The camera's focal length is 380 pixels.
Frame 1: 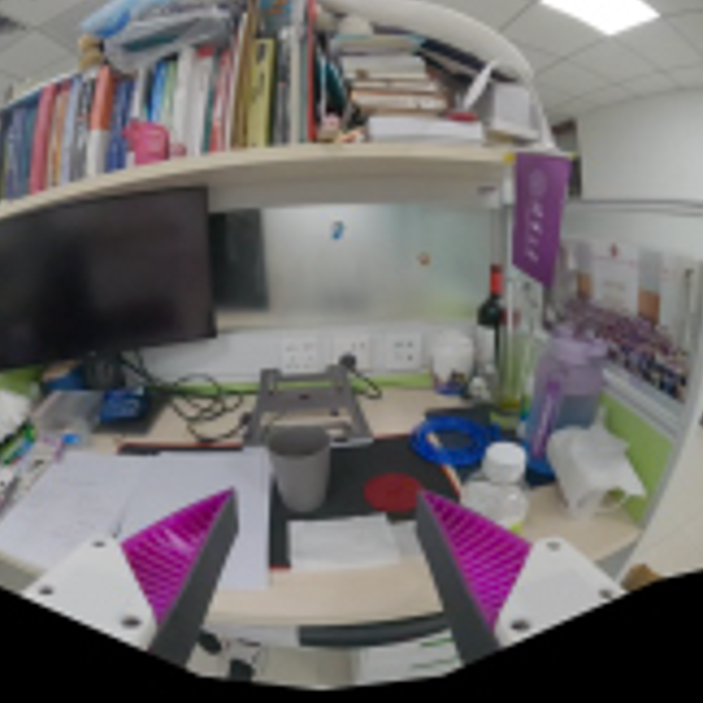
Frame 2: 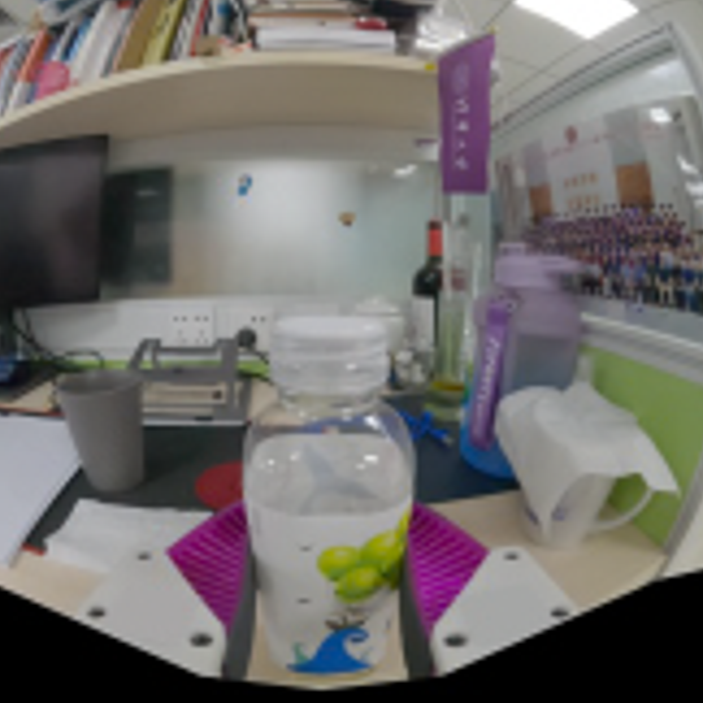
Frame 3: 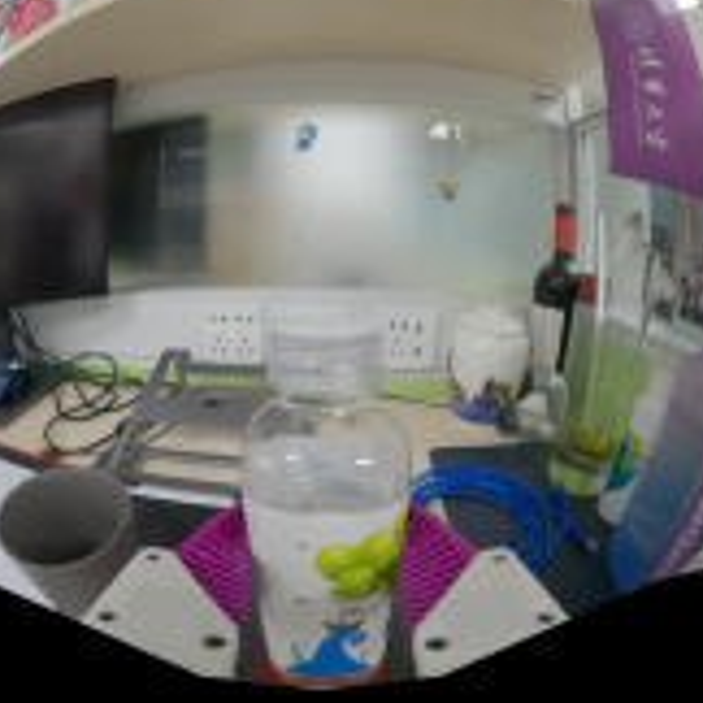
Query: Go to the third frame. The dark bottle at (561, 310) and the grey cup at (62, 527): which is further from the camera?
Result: The dark bottle.
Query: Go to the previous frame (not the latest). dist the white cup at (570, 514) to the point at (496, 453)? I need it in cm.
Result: Best guess: 12.2 centimeters.
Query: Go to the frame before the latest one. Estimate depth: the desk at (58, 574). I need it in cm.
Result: Roughly 16.5 centimeters from the viewpoint.
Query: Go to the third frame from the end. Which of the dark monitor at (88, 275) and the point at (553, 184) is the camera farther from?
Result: Probably the dark monitor at (88, 275).
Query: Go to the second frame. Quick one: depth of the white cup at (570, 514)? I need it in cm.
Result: Its depth is about 22.2 centimeters.
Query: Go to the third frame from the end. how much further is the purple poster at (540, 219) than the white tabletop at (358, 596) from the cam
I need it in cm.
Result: I'd say 14.4 centimeters.
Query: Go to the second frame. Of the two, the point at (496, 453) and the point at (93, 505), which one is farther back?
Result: The point at (496, 453) is farther.
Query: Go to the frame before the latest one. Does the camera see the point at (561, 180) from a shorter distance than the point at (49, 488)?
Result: No
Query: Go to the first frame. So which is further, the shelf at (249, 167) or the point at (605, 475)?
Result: Looks like the shelf at (249, 167).
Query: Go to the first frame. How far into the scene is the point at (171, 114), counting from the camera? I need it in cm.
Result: Looks like 49.4 centimeters.
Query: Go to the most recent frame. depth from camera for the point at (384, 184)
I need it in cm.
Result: It's 46.8 centimeters away.
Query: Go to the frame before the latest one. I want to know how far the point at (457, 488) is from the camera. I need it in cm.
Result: Estimated at 34.0 centimeters.
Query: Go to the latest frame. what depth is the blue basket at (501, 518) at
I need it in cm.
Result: About 29.8 centimeters from the camera.
